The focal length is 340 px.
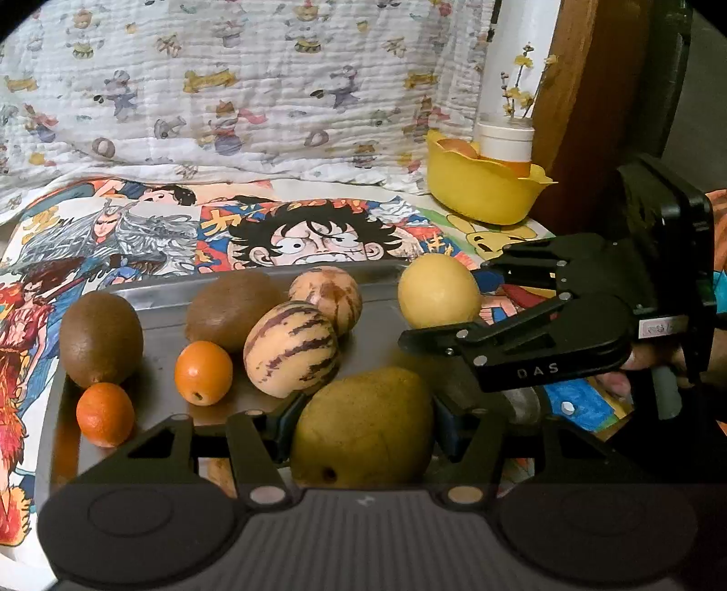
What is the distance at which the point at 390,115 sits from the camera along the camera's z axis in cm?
44.8

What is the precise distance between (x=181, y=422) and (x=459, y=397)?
173 mm

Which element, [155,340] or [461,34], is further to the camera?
[461,34]

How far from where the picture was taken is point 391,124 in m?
0.46

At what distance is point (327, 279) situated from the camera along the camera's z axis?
8.30 inches

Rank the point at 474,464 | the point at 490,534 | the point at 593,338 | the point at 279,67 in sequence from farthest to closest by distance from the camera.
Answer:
the point at 279,67 > the point at 593,338 > the point at 474,464 > the point at 490,534

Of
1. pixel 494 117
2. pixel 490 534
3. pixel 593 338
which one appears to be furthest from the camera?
pixel 494 117

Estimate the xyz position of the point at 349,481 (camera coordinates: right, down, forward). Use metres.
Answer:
(-0.005, 0.052, 0.097)

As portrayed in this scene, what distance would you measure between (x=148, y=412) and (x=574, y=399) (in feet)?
0.90

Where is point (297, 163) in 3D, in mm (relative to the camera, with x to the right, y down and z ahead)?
(-101, -223, 454)

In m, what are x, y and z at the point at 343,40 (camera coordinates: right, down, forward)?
(-0.031, -0.374, 0.345)

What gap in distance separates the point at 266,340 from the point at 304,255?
168 mm

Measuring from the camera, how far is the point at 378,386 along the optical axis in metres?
0.12

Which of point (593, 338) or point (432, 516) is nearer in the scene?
point (432, 516)

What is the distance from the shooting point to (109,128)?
29.7 centimetres

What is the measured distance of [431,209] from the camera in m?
0.48

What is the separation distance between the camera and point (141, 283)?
217mm

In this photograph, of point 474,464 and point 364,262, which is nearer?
point 474,464

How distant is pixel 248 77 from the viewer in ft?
1.11

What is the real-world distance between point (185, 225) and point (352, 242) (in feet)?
0.60

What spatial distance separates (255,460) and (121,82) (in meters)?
0.48

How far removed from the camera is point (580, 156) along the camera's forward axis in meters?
0.45

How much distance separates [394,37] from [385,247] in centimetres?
32.6
